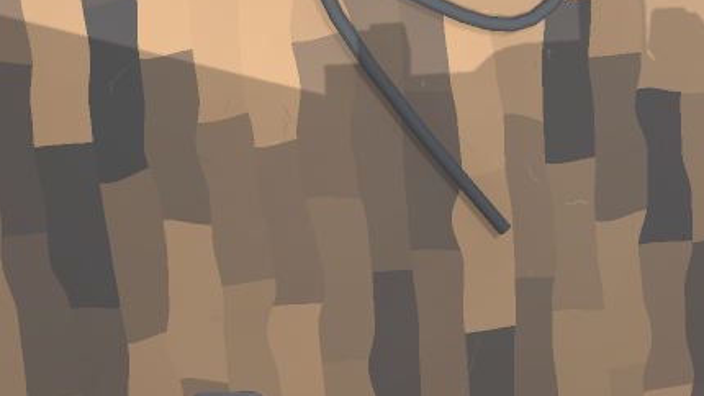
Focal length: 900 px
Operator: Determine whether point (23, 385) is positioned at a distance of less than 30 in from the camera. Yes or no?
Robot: Yes.
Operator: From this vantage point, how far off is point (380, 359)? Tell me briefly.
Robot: Point (380, 359) appears at a camera distance of 16.3 in.
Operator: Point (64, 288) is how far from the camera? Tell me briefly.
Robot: By my estimate, point (64, 288) is 15.7 in from the camera.
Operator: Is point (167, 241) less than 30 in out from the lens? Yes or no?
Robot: Yes.
